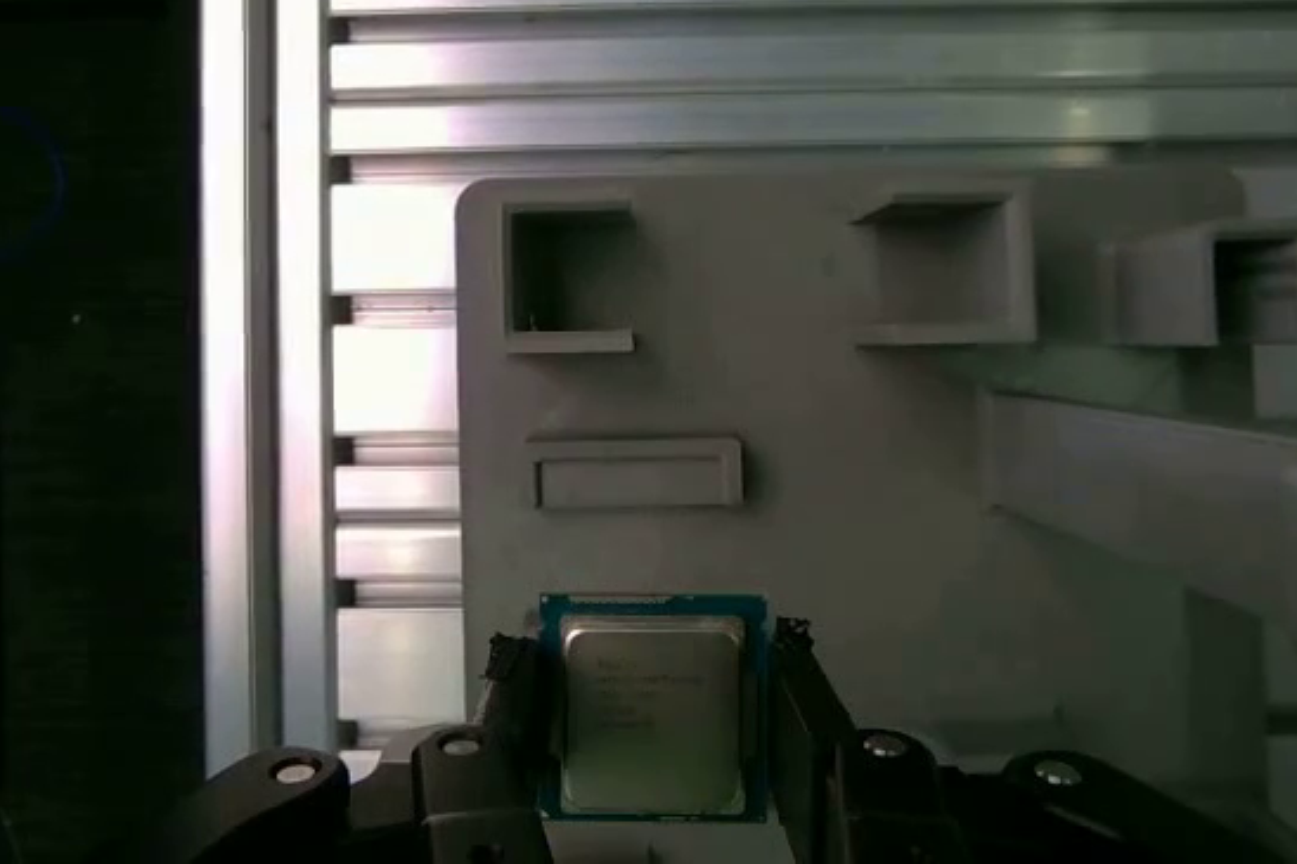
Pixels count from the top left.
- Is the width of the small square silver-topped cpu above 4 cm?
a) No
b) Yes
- a) No
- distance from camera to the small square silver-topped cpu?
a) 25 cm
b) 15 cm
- b) 15 cm
